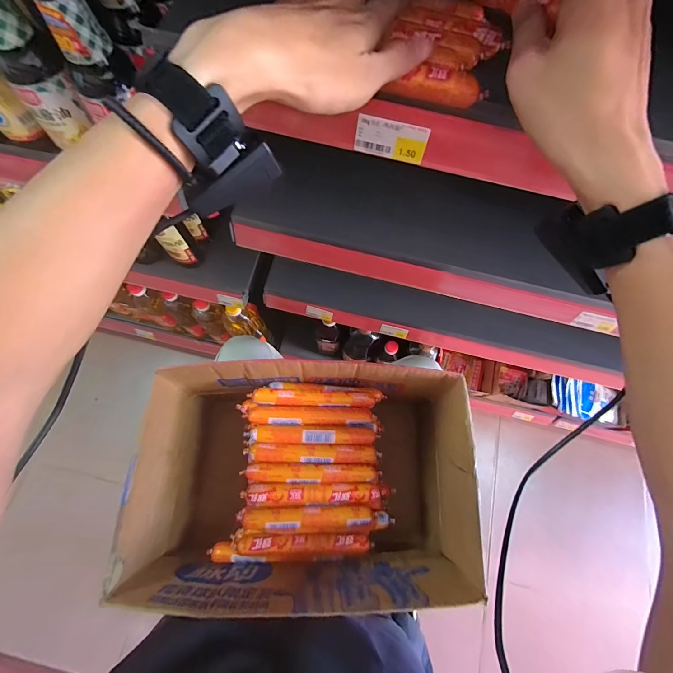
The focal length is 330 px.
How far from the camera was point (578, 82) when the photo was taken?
0.188m

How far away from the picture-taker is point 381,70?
0.218 metres

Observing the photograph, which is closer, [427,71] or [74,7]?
[427,71]

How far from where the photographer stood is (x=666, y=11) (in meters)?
0.600

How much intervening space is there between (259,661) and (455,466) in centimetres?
26.5

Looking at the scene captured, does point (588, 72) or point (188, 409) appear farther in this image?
point (188, 409)

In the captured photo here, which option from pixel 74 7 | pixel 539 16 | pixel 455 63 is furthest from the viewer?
pixel 74 7

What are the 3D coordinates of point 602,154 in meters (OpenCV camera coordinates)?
(0.156, -0.107, 0.188)

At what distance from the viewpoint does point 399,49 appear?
0.218 metres

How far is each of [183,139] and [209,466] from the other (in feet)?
1.613

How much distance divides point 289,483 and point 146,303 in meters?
0.706

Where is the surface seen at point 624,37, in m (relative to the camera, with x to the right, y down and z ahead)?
(0.160, -0.166, 0.178)

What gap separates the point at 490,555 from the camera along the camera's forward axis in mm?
990

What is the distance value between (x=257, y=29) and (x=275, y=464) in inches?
15.13

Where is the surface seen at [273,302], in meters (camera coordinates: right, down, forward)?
(-0.139, -0.075, 0.725)

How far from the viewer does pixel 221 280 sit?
0.776 meters

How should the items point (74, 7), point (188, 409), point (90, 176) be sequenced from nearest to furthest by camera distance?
point (90, 176) < point (74, 7) < point (188, 409)

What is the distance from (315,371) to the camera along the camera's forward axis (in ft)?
1.305

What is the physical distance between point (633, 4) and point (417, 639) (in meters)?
0.656

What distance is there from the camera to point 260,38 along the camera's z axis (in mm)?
174

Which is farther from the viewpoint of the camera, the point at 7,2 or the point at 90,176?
the point at 7,2

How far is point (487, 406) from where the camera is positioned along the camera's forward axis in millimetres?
1128

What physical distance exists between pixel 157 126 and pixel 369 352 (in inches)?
28.65
